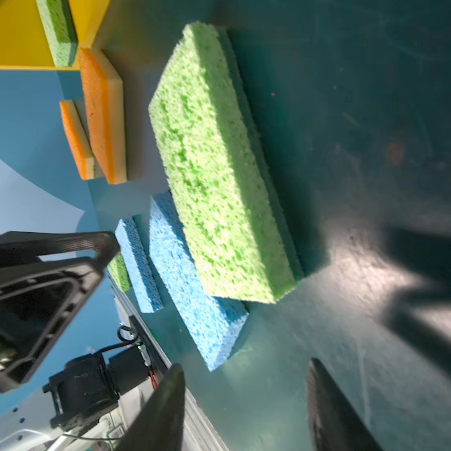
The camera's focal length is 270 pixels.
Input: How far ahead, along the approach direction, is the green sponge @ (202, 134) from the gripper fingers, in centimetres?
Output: 6.3 centimetres
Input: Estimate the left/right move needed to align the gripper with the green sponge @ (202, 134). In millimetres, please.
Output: left by 15 millimetres
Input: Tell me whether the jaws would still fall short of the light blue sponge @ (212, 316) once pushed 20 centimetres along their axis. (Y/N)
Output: N
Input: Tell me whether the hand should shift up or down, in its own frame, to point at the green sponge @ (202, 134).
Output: up
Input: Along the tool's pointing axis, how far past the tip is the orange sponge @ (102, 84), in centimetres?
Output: 21.0 centimetres
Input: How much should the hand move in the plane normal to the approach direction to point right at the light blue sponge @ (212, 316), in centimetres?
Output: left by 1.6 centimetres / down by 4.4 centimetres
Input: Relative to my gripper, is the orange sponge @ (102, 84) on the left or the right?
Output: left
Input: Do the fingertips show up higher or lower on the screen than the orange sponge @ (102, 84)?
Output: lower
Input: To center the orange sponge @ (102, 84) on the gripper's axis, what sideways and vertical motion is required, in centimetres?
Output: left by 12.0 centimetres / up by 8.2 centimetres
